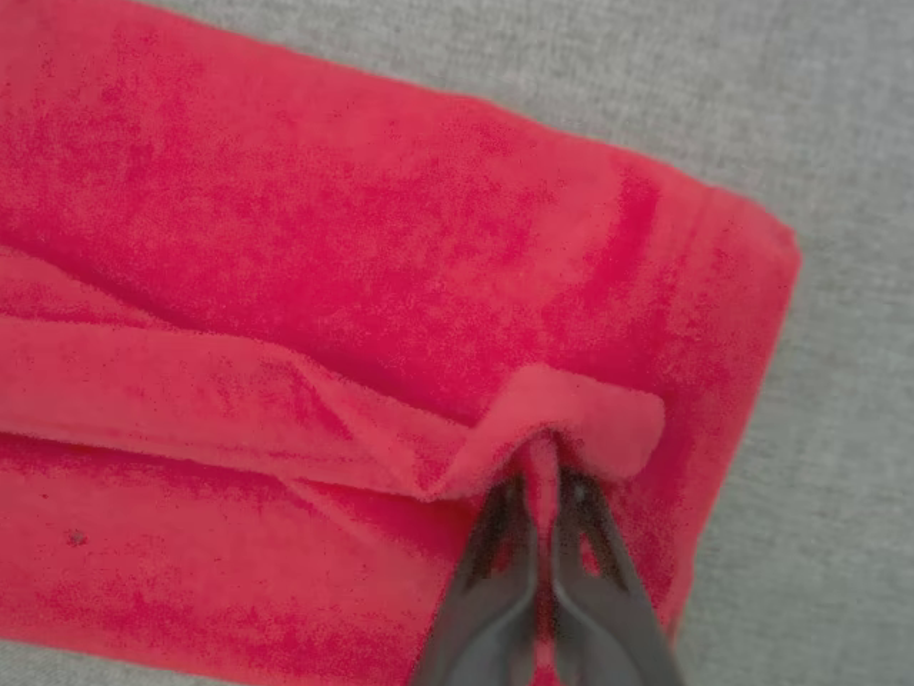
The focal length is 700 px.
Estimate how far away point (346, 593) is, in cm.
13.9
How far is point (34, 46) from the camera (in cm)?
11.9
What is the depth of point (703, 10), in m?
0.129
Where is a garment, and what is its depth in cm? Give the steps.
Location: (120, 297)
Edges: (105, 655), (227, 35)
Size in the image = √((227 − 105)² + (655 − 35)²) = 632 px
Real size ≈ 12.3 cm
Distance = focal length × real size / size in the image = 700 × 12.3 / 632 = 13.6 cm
